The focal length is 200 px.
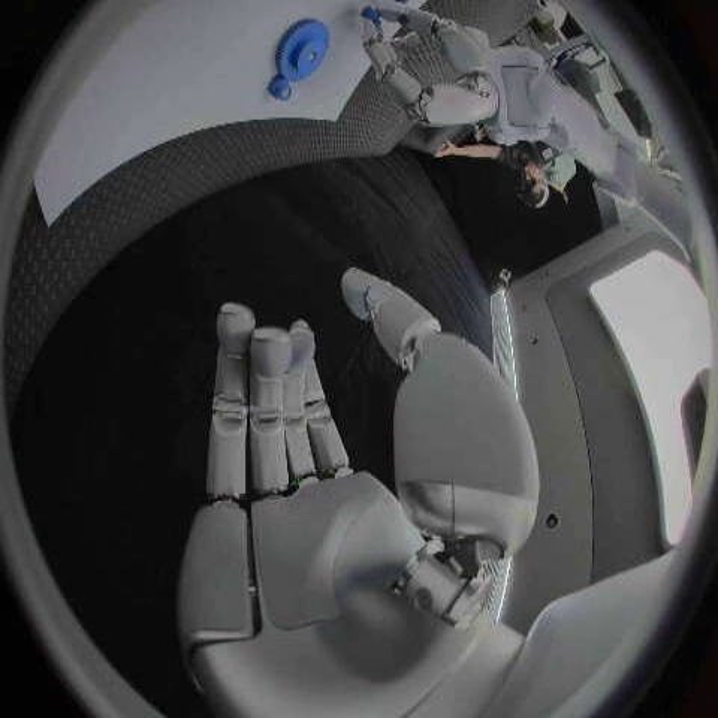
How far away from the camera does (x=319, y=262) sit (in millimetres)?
314

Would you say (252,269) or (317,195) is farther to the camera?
(317,195)

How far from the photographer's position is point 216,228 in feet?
0.635

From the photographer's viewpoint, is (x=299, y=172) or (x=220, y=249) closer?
(x=220, y=249)

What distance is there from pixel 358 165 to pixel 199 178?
433 millimetres

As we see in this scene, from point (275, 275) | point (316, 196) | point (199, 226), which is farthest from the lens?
point (316, 196)

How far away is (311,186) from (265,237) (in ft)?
0.488

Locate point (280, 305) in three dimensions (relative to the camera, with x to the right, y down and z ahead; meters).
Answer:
(-0.097, -0.056, 0.255)

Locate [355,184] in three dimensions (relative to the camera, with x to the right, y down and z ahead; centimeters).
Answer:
(0.5, -33.7, 42.1)

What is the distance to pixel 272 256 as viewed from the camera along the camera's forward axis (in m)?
0.252

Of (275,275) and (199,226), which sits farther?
(275,275)

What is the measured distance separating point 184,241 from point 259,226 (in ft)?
0.340

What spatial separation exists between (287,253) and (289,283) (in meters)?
0.039

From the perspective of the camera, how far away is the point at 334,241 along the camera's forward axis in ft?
1.132

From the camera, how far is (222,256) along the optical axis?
0.655ft

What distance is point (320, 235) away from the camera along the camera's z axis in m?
0.323

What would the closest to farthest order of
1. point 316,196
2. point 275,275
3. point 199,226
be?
point 199,226 < point 275,275 < point 316,196

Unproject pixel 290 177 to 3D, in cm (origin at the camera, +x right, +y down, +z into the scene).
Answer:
(-10.8, -25.0, 28.5)

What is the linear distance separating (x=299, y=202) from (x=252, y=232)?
11.0cm

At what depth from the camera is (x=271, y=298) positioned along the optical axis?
24.6 centimetres

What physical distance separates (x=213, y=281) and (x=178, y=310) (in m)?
0.048

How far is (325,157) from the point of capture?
34.1cm

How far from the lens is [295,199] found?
0.948ft
